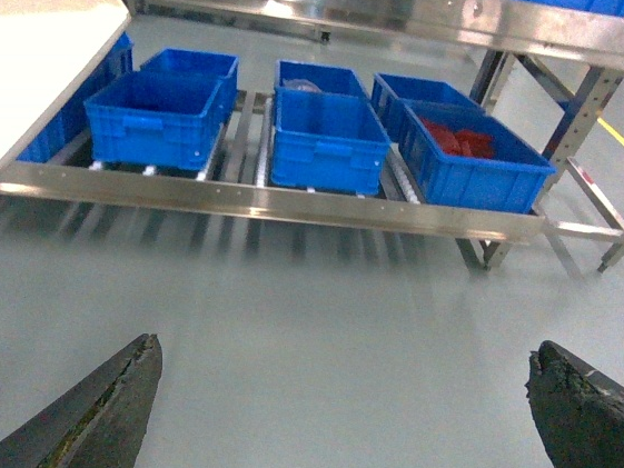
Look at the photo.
1. Let me know the depth of pixel (x=466, y=265). (Unit: m) Just the number.
1.66
2. What's the depth of pixel (x=550, y=374) in this frame? (Unit: m) Just the number.
0.09
3. Need depth of pixel (x=196, y=249) from the camera. (Unit: m) Just the number.
1.54
4. What distance is pixel (x=149, y=152) from the camera at? (Unit: m) Just the number.
1.27
5. Need depth of pixel (x=432, y=97) from the camera. (Unit: m) Just the number.
1.98
6. Could you estimate how far pixel (x=286, y=153) is from the camera? (Unit: m) Just the number.
1.25
